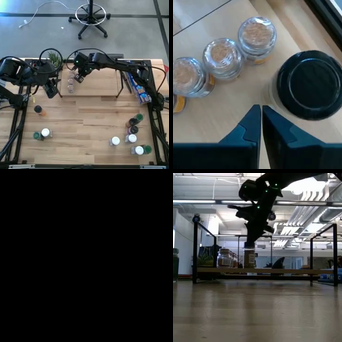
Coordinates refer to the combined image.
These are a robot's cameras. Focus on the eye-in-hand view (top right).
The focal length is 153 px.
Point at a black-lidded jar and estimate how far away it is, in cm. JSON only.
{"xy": [311, 85], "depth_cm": 9.4}
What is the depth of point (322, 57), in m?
0.095
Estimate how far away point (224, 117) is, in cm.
19.7
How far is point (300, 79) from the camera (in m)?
0.094
